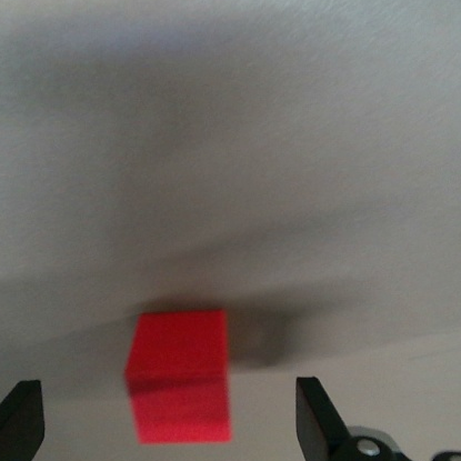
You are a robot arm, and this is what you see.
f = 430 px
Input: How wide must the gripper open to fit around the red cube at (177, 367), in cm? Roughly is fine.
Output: 4
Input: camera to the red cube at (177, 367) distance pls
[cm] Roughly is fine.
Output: 15
